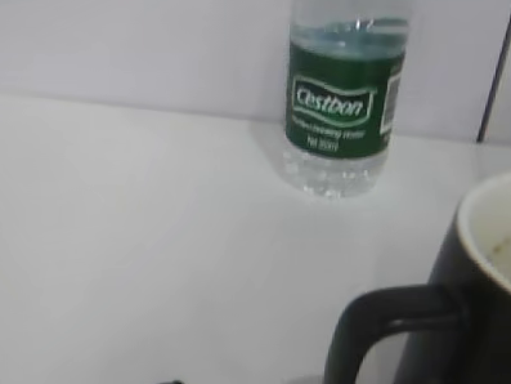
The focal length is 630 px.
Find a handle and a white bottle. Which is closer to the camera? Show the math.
Handle: at (379, 315), depth ≈ 16.6 cm
White bottle: at (350, 14), depth ≈ 29.6 cm
Compare the depths: 16.6 < 29.6
Closer to the camera: handle
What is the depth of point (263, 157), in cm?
37.9
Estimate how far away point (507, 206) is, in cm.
20.5
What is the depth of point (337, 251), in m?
0.31
